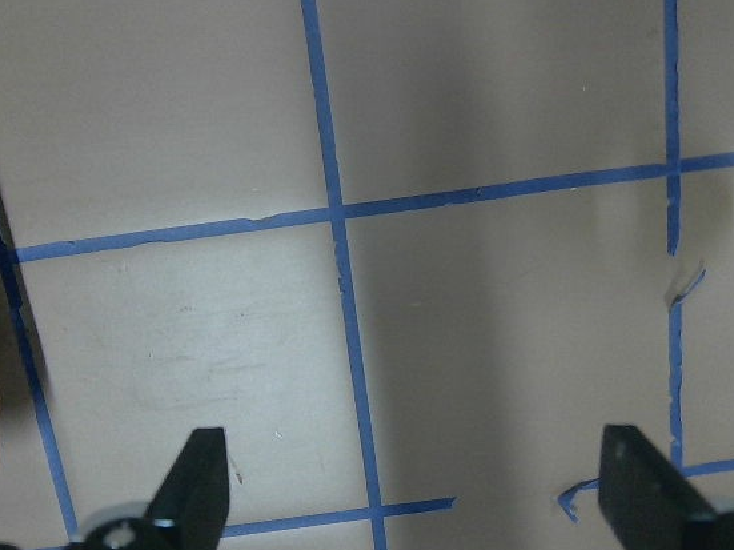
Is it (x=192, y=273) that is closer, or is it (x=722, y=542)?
(x=722, y=542)

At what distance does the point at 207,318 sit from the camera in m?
0.449

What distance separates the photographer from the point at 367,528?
486 millimetres

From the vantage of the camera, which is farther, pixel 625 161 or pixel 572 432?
pixel 572 432

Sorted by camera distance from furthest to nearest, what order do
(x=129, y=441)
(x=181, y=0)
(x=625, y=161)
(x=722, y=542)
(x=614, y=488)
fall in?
(x=129, y=441), (x=625, y=161), (x=181, y=0), (x=614, y=488), (x=722, y=542)

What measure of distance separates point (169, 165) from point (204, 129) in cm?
3.4

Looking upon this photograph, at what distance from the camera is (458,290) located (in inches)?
17.68

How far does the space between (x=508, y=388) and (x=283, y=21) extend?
30.2 centimetres

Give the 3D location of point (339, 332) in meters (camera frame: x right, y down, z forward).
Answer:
(-0.020, 0.042, 0.453)

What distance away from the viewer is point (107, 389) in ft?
1.501

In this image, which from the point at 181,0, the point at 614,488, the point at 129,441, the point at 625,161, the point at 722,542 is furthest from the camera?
the point at 129,441

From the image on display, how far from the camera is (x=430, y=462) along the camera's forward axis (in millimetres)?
476

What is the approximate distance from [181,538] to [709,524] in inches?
3.61

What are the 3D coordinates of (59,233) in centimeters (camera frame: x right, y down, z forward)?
(-21.4, -2.9, 43.3)

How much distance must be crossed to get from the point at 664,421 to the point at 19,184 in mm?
498

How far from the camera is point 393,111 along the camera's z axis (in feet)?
1.387

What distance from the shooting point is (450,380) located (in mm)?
463

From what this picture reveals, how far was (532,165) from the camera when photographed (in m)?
0.432

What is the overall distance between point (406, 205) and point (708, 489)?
329 millimetres

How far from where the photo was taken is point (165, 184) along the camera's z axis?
0.429 meters

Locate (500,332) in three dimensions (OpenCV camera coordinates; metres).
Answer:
(0.098, 0.042, 0.456)

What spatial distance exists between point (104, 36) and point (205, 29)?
66mm
